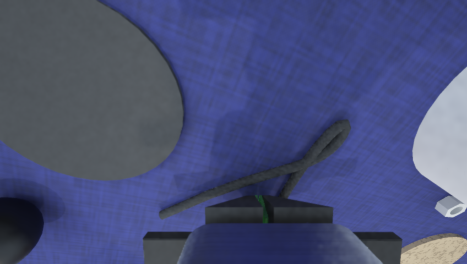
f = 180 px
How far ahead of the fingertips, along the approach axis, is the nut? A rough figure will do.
22 millimetres

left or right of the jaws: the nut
right

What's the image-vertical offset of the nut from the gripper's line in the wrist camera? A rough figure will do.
down by 13 millimetres

